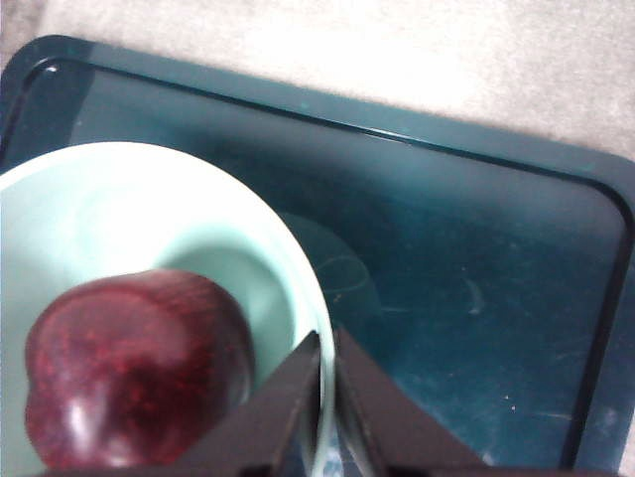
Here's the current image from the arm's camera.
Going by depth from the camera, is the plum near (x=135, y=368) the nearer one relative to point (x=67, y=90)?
yes
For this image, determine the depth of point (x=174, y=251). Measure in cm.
14.2 cm
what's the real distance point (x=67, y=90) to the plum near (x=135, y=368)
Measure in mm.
143 mm
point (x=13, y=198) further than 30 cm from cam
no
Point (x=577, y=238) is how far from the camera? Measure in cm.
14.4 cm
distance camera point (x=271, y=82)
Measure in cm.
17.0 cm
